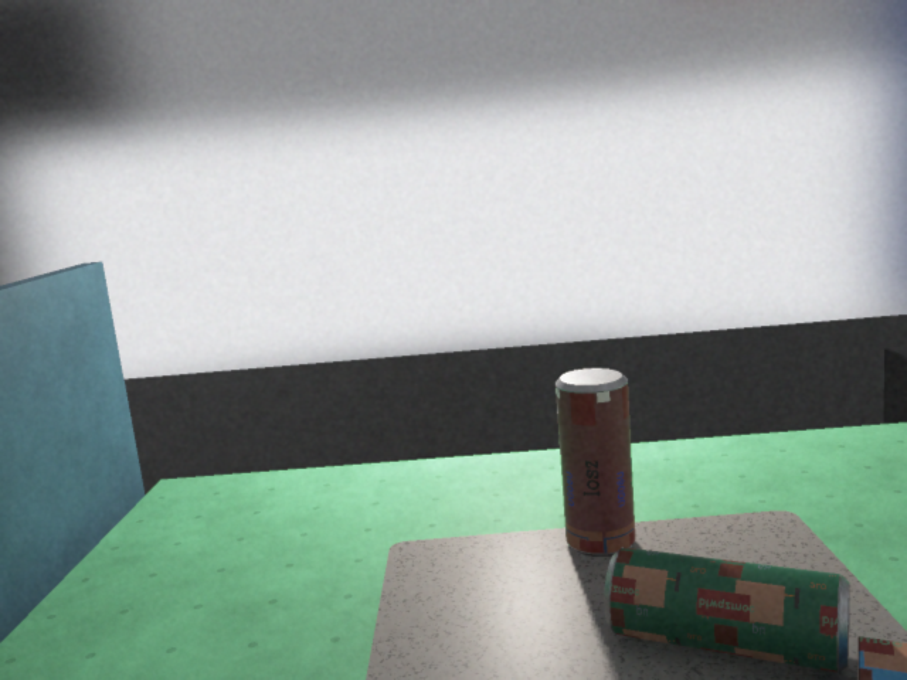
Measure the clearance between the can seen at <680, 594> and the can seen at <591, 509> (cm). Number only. 6.9
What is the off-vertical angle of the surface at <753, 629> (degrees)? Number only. 6
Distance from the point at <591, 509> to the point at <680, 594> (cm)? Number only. 13.5
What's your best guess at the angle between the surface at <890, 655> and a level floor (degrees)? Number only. 0
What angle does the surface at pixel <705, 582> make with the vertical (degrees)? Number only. 55
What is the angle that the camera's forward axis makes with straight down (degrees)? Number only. 78
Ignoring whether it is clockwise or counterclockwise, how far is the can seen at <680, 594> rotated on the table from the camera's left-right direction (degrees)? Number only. 26
